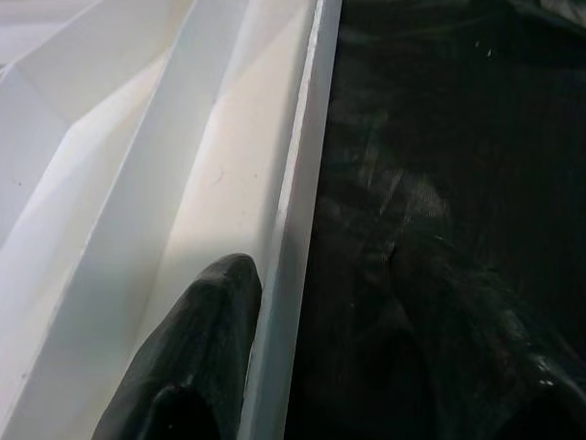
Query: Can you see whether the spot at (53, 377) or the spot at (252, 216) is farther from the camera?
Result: spot at (252, 216)
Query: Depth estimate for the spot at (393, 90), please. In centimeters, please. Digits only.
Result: 17.2
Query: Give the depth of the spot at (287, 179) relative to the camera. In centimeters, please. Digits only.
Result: 12.7
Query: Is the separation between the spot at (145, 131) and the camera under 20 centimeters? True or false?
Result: True.
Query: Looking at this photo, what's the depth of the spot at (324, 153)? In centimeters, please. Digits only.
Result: 15.8
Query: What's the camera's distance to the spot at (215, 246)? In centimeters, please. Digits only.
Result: 14.7
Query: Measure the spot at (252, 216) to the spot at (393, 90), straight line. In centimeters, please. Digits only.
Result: 8.5
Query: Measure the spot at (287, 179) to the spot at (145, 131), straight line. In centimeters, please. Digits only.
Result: 6.9
